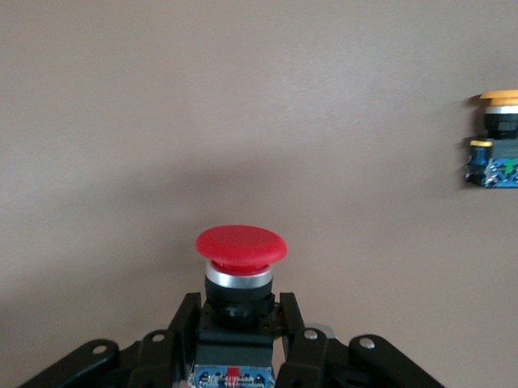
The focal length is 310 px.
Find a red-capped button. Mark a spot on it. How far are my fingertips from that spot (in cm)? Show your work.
Where the fingertips would meet: at (240, 309), depth ≈ 16.4 cm
Red-capped button: at (239, 250), depth ≈ 12.3 cm
Forward = object depth − fingertip depth = 12.3 − 16.4 = -4.1 cm
Right of the fingertips ≈ 0.3 cm
Down from the fingertips ≈ -3.8 cm
Total distance = √(forward² + right² + down²) = √((-4.1)² + 0.3² + (-3.8)²) = 5.6 cm
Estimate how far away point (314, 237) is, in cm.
29.1
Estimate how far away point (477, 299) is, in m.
0.301
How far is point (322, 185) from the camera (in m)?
0.281
